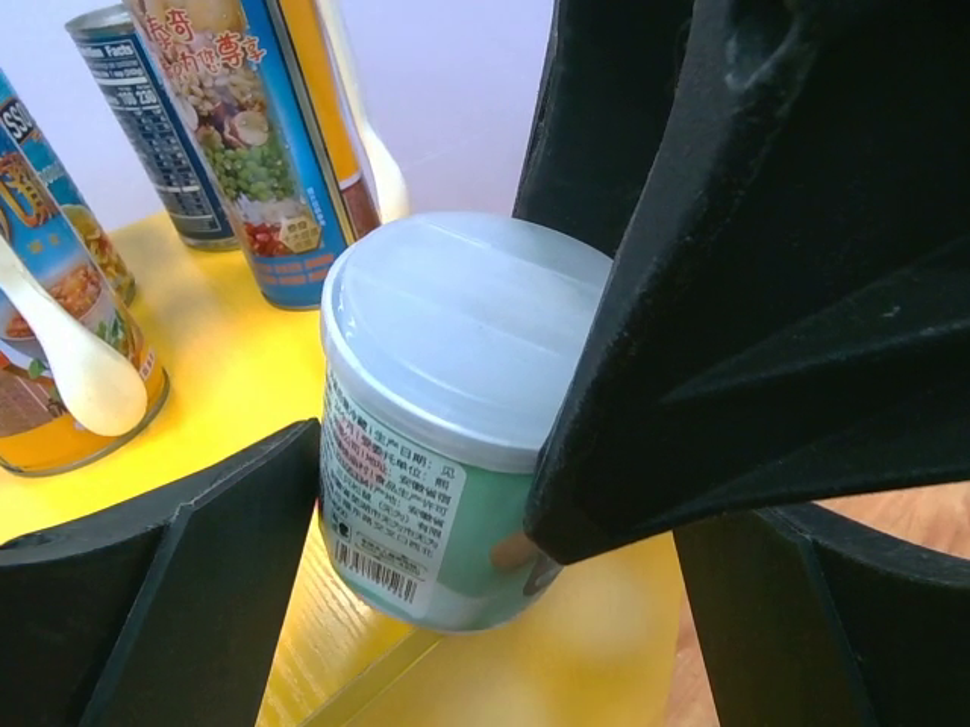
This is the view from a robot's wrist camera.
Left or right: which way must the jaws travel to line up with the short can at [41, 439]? The answer is left.
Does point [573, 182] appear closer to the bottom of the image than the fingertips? No.
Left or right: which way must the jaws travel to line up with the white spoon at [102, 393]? The answer is left.
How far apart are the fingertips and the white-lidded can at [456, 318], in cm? About 5.6 cm.
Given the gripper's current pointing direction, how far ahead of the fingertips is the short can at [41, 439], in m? 0.025 m forward.
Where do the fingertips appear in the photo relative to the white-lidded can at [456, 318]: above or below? The fingertips appear below the white-lidded can at [456, 318] in the photo.
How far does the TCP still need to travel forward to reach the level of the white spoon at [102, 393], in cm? 3.6 cm.
